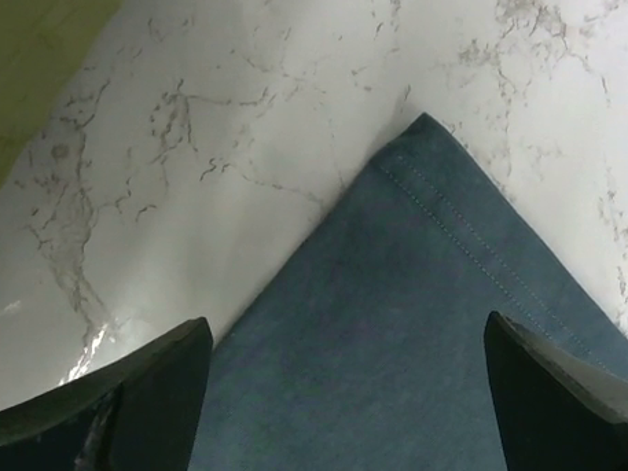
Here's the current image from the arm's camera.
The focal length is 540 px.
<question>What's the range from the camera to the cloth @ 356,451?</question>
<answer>About 173 mm</answer>
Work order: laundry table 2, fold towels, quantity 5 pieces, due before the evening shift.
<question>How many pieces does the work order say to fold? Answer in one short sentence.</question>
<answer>The work order says to fold 5 pieces.</answer>
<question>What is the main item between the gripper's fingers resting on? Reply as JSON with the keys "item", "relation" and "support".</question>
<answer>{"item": "dark blue-green fabric", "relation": "on", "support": "white marble-patterned surface"}</answer>
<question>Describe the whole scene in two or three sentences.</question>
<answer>A dark blue-green piece of fabric with a stitched hem lies on a white, marble-patterned surface, with one corner pointing toward the top of the photo. Part of something olive green shows in the top left corner. Two dark gripper fingers reach in from the bottom left and bottom right.</answer>
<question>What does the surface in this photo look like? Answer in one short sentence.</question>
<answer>It is a pale, slightly shiny surface with a grey-brown marble pattern.</answer>
